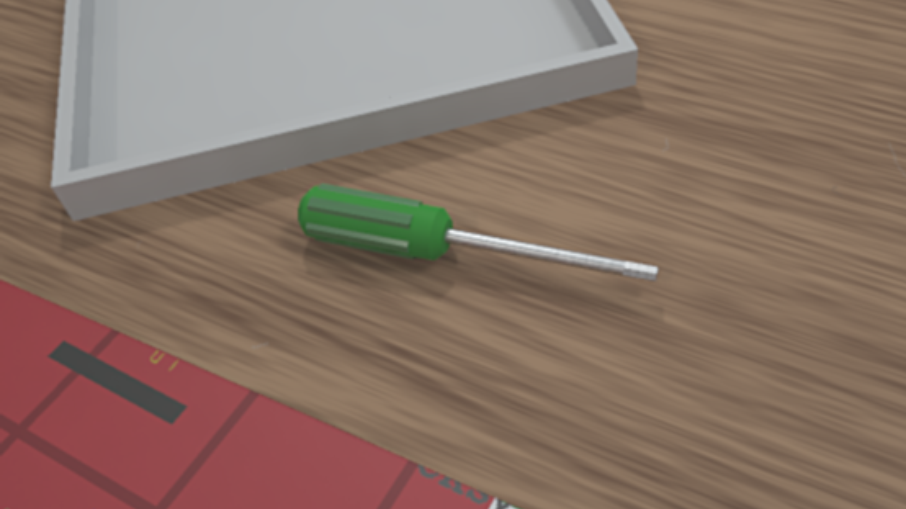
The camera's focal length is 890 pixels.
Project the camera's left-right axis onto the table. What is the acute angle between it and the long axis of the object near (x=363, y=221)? 18 degrees.
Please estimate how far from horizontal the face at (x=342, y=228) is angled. 53 degrees.
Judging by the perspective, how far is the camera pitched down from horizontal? 51 degrees.
